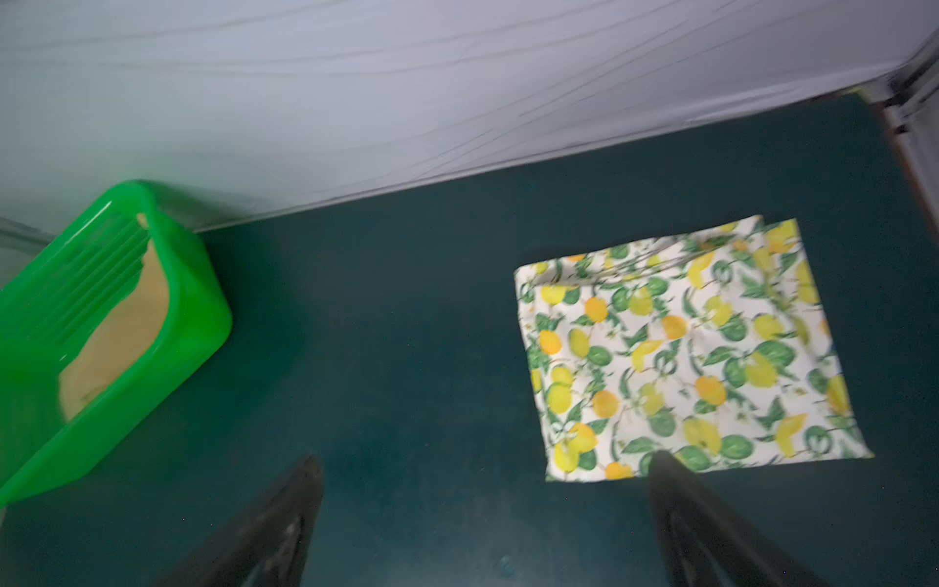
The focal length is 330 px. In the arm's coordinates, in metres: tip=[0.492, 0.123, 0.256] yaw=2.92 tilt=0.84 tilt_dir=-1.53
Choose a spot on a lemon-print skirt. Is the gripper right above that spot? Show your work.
Lemon-print skirt: at (676, 335)
Going straight down, the gripper lands at: (547, 426)
Gap right in the image ≈ 0.124 m
Gap up in the image ≈ 0.075 m
Image right, in the arm's axes = (cos(yaw), sin(yaw)) = (cos(2.92), sin(2.92)) = (-0.976, 0.220)
Image up, in the arm's axes = (-sin(yaw), cos(yaw)) = (-0.220, -0.976)
Move = gap right · image right + gap up · image up = 0.124 · (-0.976, 0.220) + 0.075 · (-0.220, -0.976) = (-0.138, -0.046) m
Goal = tip + move = (0.492, 0.123) + (-0.138, -0.046) = (0.354, 0.077) m
Distance to move = √((-0.138)² + (-0.046)²) = 0.145 m
Lined up (within 0.02 m)? 0.145 ≥ 0.02, so no
